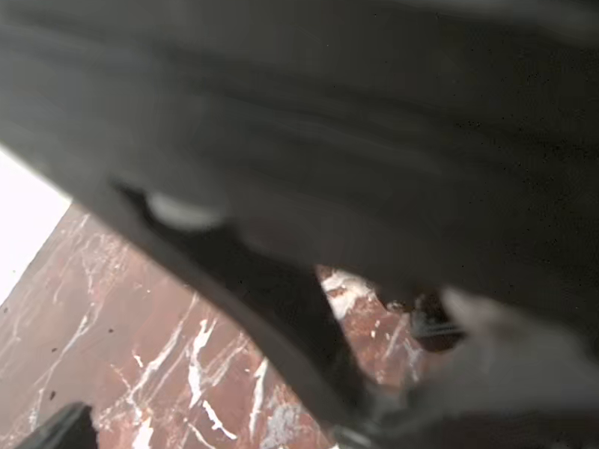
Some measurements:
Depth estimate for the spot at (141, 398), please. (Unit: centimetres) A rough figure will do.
Approx. 30 cm.
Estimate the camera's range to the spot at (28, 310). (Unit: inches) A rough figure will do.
Approx. 20 in.
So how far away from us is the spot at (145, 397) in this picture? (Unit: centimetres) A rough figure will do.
Approx. 29 cm.
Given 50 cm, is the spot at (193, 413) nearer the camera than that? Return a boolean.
True
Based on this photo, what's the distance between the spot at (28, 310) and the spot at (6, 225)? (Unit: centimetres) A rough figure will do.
Approx. 14 cm.
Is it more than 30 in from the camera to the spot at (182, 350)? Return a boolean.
False
